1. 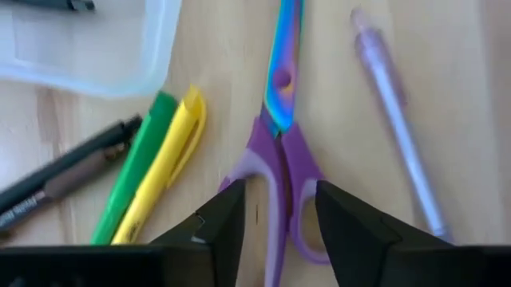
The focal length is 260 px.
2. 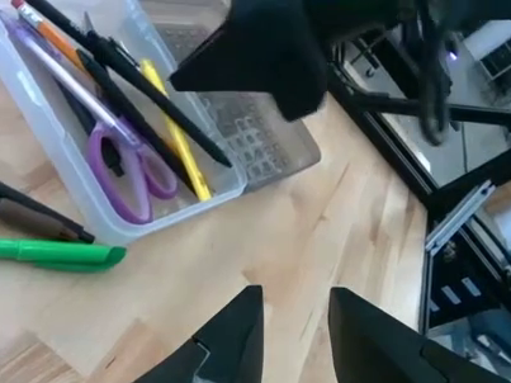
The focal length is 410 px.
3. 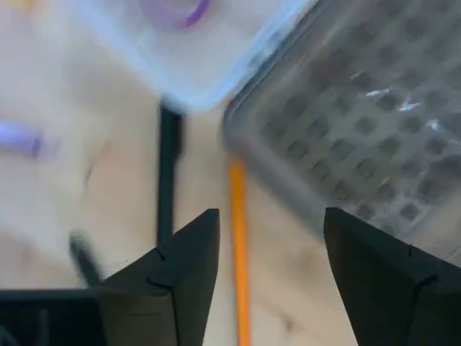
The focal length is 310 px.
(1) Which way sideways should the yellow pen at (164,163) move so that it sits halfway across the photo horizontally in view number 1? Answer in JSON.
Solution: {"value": "right"}
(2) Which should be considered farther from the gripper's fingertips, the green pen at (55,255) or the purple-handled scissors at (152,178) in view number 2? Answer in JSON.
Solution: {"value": "purple-handled scissors"}
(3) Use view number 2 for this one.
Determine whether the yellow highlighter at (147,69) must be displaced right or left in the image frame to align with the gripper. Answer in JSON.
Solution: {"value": "right"}
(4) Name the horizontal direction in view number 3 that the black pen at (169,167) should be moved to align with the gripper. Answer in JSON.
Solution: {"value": "right"}
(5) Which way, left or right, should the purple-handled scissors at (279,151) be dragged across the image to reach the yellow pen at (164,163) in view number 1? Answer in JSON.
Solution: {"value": "left"}
